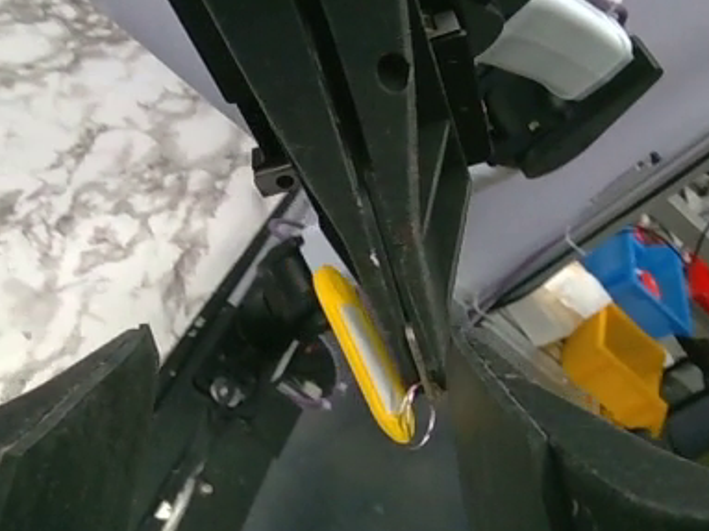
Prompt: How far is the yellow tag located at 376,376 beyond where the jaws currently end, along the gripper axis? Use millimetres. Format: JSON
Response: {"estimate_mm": 12}

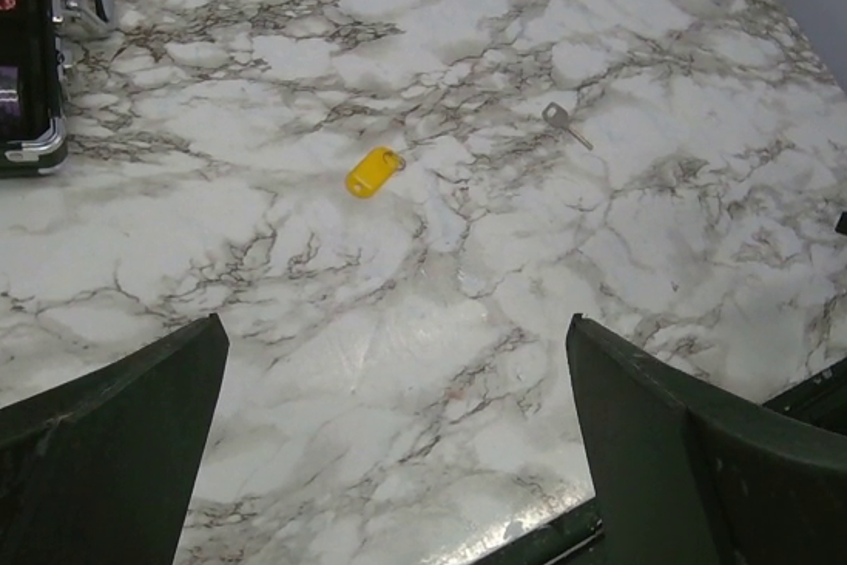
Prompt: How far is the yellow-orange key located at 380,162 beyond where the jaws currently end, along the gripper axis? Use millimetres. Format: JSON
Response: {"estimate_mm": 247}

